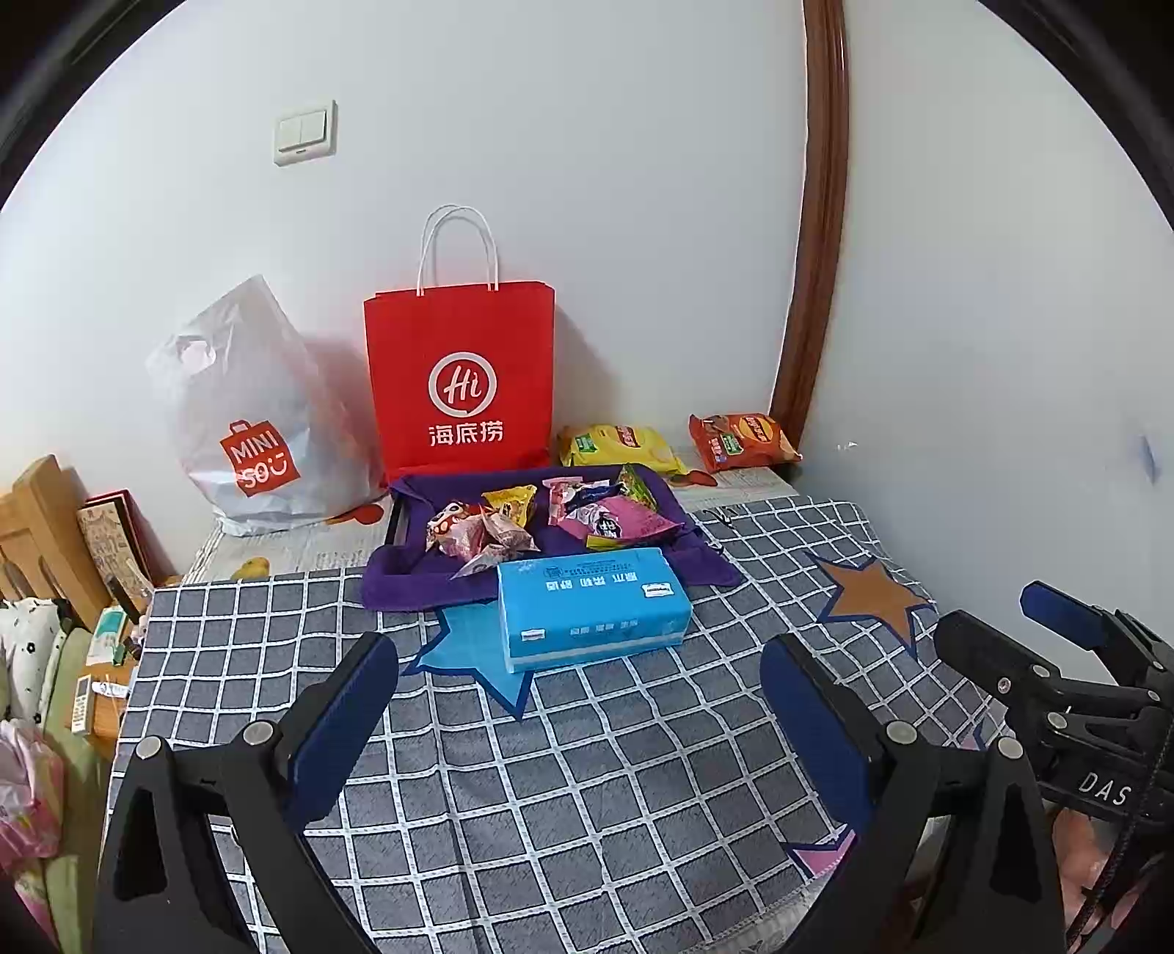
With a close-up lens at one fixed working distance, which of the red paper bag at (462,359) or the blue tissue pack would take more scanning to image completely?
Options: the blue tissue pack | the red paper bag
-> the red paper bag
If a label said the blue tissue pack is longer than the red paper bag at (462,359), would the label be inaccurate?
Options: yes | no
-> yes
